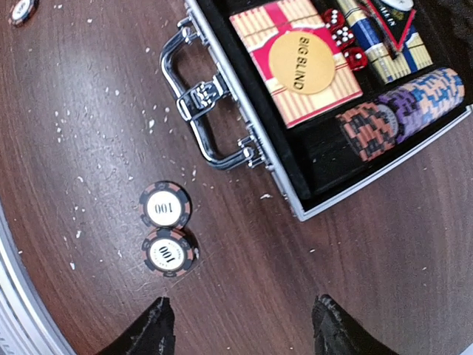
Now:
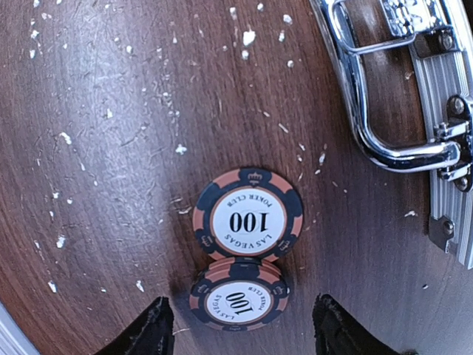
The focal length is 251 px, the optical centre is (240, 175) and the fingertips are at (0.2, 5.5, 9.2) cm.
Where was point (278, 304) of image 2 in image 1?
[187, 254]
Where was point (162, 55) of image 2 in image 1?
[118, 138]
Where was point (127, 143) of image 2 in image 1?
[108, 178]
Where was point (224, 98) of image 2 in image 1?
[145, 153]
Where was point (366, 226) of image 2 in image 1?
[233, 207]
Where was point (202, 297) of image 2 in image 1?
[147, 251]
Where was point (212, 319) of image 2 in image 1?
[155, 267]
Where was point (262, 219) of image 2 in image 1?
[169, 206]
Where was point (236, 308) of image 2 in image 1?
[166, 257]
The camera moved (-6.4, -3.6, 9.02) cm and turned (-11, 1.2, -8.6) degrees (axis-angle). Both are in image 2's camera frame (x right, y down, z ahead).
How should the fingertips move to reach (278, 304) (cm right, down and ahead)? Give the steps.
Match in image 1: (187, 254)
Lens distortion: large, but it mostly cancels out here
With the camera's turn undone = (187, 254) rotated by (11, -1.2, 8.6) degrees = (176, 195)
Shift in y = 195 − 304 = -109 px
Pixels from centre = 195 − 175 = 20 px
Depth = (focal length × move down − pixels from centre × move ahead) ÷ shift = (251 × (-3.6) − 20 × 9.02) ÷ (-109) = (-903.6 − 180.4) ÷ (-109) = -1084 ÷ (-109) = 9.9 cm
Right of the camera ≈ 1.7 cm
Down from the camera ≈ 5.6 cm
Offset = (right, down, depth) − fingertips = (1.7, 5.6, 9.9) − (0.2, 5.5, 9.2) = (1.5, 0.1, 0.7) cm
Between the fingers? maybe
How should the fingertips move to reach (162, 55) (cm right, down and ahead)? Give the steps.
Match in image 1: (118, 138)
Lens distortion: too large to triangulate
Estimated depth ≈ 7.5 cm
Right of the camera ≈ -2.6 cm
Down from the camera ≈ -4.0 cm
Offset = (right, down, depth) − fingertips = (-2.6, -4.0, 7.5) − (0.2, 5.5, 9.2) = (-2.8, -9.5, -1.7) cm
Between the fingers? no
